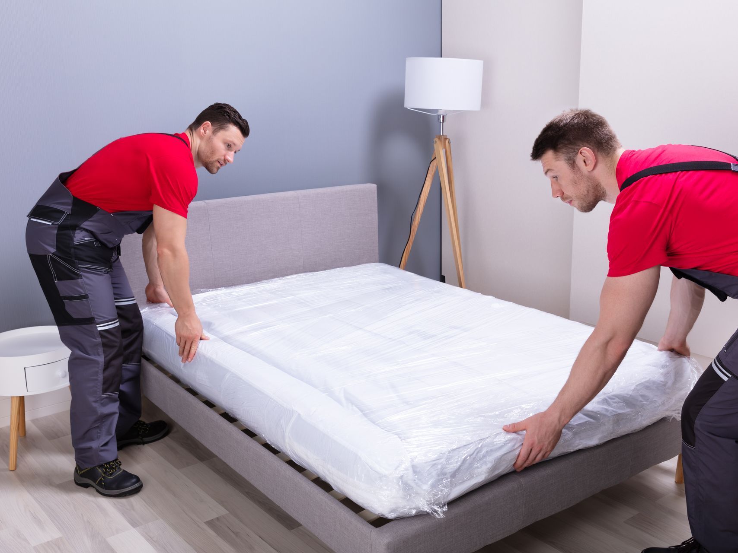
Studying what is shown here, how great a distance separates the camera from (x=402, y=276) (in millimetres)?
3432

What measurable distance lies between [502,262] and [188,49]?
2.09 m

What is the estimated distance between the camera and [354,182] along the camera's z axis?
13.2 feet

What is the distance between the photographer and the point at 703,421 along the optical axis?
1710mm

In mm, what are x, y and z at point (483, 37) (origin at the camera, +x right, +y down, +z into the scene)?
(650, -1359, 3932)

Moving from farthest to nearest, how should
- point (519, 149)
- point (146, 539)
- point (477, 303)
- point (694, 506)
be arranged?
point (519, 149), point (477, 303), point (146, 539), point (694, 506)

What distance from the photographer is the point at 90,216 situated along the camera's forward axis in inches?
92.6

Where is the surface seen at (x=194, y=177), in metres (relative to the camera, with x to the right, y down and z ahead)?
(-0.58, -0.33, 2.32)

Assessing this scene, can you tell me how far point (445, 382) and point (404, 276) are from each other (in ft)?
4.40

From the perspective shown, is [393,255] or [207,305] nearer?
[207,305]

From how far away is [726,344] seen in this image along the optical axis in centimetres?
169

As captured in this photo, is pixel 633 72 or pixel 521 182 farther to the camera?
pixel 521 182

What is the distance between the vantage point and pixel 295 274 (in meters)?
3.51

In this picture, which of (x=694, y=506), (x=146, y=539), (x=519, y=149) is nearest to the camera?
(x=694, y=506)

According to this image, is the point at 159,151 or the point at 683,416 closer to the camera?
the point at 683,416

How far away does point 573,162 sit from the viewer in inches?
69.5

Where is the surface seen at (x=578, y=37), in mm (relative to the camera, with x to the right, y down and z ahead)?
(1054, -1203, 3470)

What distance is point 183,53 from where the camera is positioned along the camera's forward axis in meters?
3.27

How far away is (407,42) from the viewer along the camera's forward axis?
13.3 feet

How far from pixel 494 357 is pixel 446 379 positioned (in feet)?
0.86

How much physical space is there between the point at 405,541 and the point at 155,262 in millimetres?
1703

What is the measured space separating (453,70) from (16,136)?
204cm

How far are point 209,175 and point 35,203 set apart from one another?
2.63 ft
